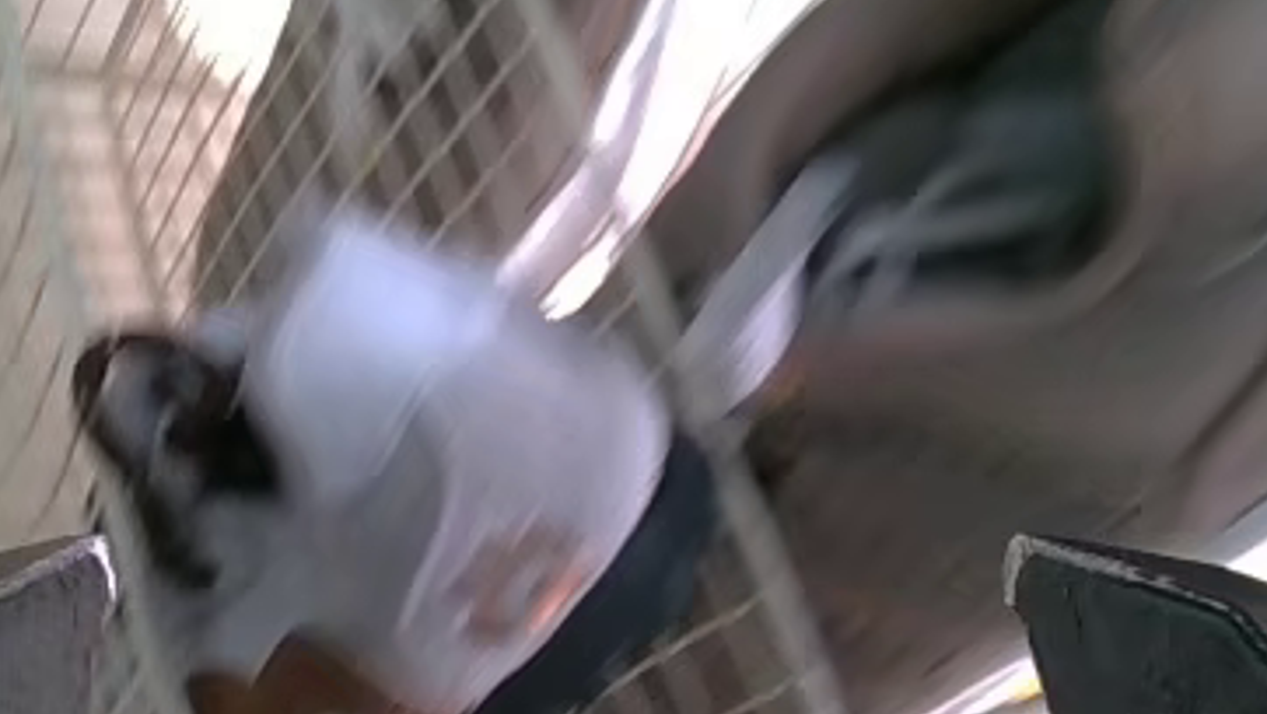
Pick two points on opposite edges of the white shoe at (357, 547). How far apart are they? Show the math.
Real size ≈ 7.7 cm
Opposite edges: (184, 642), (654, 386)
Size in pixels = √((654 - 184)² + (642 - 386)²) = 535 px
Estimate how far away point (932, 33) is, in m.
0.164
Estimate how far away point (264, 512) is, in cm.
19.1
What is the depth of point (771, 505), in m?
0.196
